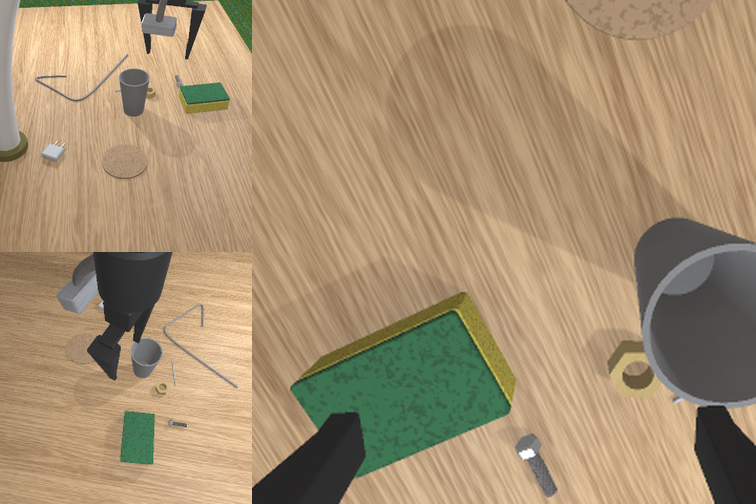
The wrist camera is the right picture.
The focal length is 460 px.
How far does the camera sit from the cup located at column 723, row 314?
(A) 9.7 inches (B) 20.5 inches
(A) 9.7 inches
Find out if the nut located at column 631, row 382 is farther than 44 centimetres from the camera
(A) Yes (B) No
(B) No
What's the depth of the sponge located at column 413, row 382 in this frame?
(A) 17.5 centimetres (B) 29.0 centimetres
(B) 29.0 centimetres
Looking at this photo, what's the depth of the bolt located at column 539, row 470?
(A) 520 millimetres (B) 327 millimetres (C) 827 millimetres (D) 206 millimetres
(B) 327 millimetres
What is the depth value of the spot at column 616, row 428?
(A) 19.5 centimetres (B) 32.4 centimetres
(B) 32.4 centimetres
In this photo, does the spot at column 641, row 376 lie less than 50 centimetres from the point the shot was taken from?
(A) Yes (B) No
(A) Yes
